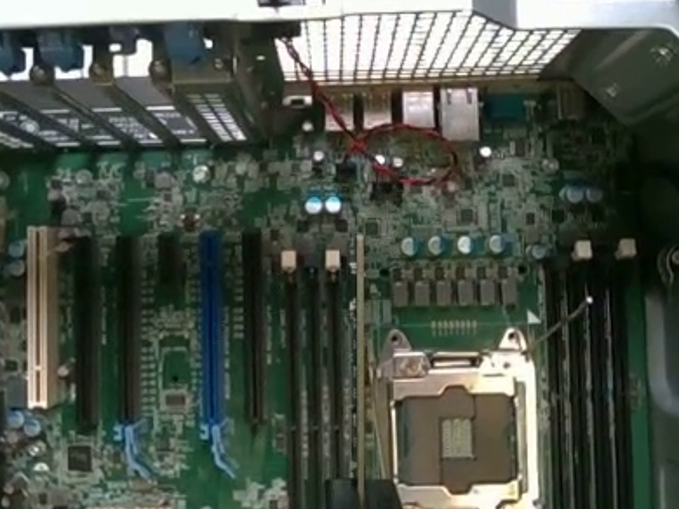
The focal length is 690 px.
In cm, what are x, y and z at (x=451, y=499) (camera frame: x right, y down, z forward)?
(5.3, 11.6, 32.8)

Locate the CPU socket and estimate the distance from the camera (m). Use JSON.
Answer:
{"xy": [460, 429], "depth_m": 0.330}

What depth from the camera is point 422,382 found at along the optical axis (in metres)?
0.329

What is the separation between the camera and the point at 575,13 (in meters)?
0.202

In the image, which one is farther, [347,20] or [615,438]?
[615,438]

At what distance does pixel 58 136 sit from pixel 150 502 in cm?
17.9

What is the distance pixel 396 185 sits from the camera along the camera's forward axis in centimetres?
33.4

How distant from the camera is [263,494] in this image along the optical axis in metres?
0.330

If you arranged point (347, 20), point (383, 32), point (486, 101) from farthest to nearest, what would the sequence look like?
point (486, 101)
point (383, 32)
point (347, 20)

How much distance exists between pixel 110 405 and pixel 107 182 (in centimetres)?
11.0

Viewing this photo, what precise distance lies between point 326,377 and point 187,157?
12.7 centimetres

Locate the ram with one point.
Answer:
[359, 359]

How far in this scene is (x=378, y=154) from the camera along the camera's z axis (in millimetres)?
336

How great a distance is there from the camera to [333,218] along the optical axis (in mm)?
336

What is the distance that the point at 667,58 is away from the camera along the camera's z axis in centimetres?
21.9

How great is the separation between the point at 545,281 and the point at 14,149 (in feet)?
0.874

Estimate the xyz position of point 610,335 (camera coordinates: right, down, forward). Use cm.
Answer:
(12.9, 3.9, 33.2)

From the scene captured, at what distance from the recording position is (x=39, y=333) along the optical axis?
0.318 m

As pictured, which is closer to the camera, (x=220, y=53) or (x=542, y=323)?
(x=220, y=53)
